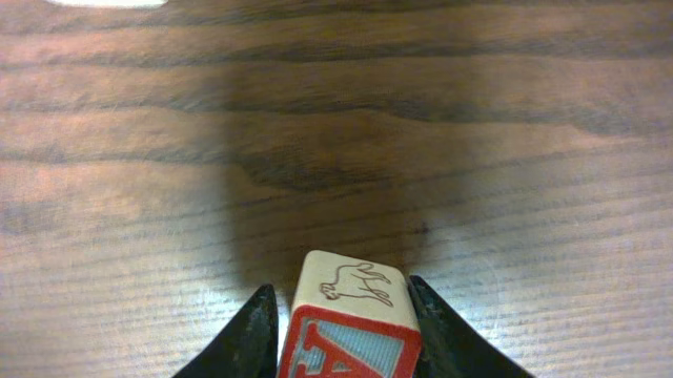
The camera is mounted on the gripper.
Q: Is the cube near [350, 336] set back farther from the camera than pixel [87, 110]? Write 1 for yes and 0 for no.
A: 0
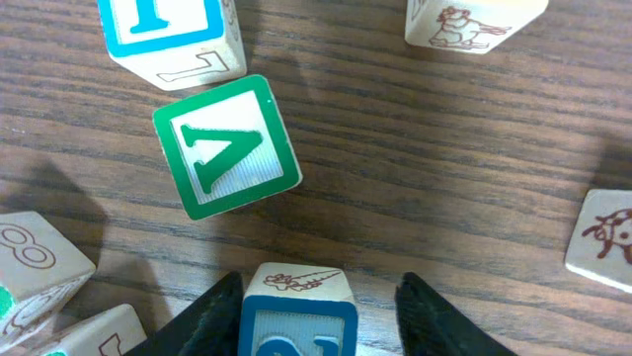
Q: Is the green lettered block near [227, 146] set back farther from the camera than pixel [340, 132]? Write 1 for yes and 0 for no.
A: 0
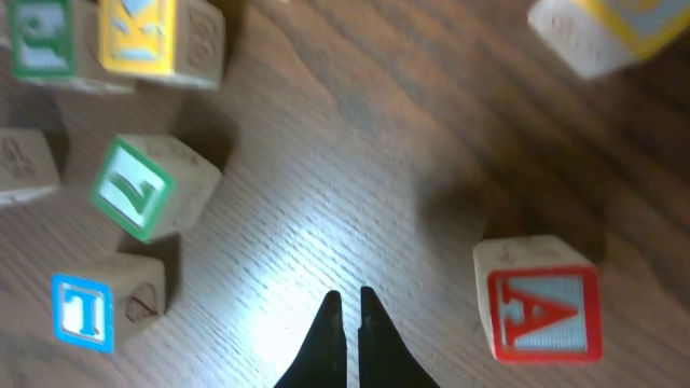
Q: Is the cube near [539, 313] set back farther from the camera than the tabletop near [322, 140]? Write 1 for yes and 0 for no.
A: 0
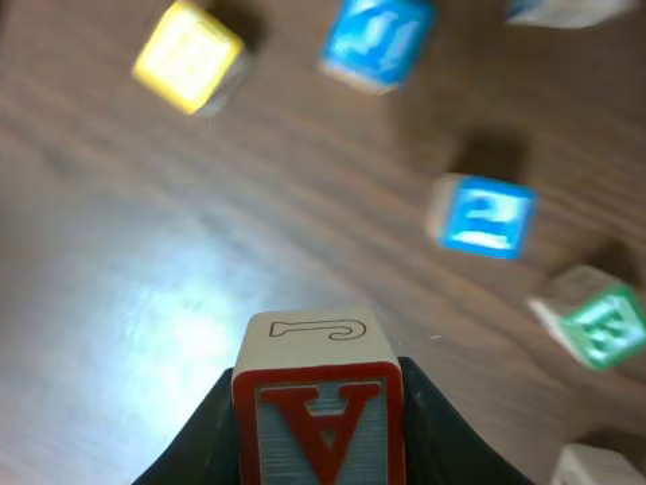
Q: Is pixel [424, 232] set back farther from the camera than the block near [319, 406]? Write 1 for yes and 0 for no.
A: 1
